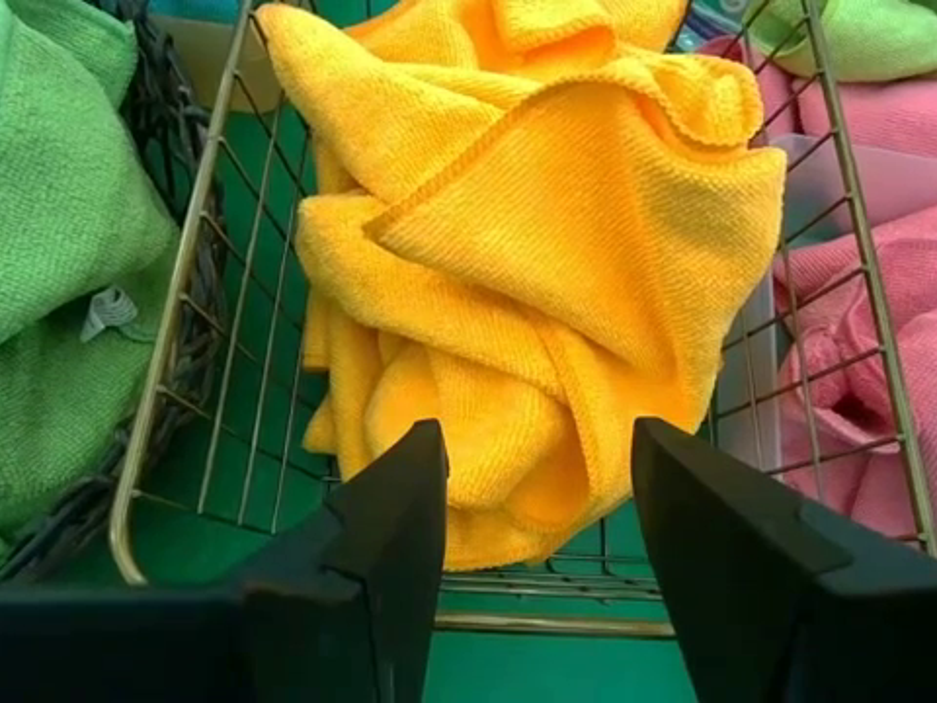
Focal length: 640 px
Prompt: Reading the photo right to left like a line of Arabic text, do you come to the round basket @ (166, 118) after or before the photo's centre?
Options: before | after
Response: after

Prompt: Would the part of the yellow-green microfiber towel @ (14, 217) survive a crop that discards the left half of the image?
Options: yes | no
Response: no

